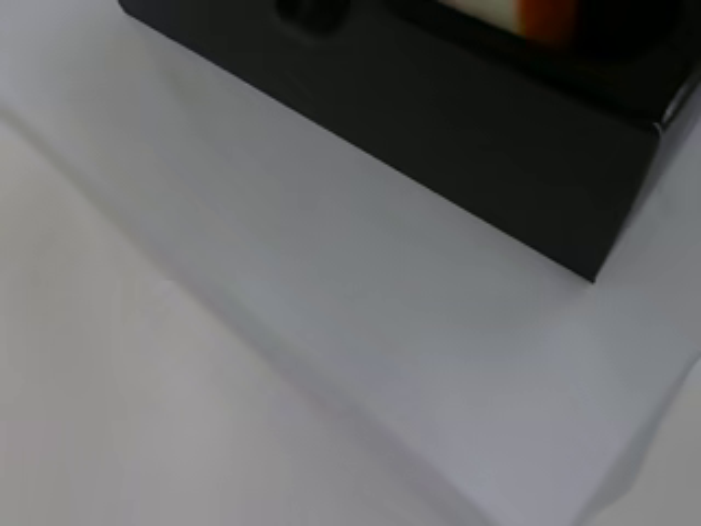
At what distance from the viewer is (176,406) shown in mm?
303

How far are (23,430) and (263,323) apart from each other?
121 millimetres

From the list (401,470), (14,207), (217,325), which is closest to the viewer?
(401,470)

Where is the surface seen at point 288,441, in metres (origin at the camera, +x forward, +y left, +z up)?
(0.289, 0.028, -0.078)

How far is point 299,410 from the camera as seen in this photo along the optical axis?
0.961 feet

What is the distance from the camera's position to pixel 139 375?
0.311 metres

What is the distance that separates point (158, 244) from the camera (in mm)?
335

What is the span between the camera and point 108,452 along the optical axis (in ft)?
0.978

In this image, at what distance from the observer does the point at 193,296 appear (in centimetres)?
32.2

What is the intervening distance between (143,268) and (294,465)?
4.94 inches

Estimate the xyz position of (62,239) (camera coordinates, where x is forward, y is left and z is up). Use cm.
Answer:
(34.7, 15.1, 1.2)

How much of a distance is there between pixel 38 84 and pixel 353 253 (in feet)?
0.725

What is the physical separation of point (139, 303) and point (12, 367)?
2.62 inches

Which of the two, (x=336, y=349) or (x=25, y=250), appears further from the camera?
(x=25, y=250)

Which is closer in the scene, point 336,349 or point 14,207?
point 336,349

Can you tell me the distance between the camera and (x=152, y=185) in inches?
13.63

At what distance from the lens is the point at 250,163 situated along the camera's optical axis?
0.337 m

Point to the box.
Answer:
(439, 121)

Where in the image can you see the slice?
(487,9)
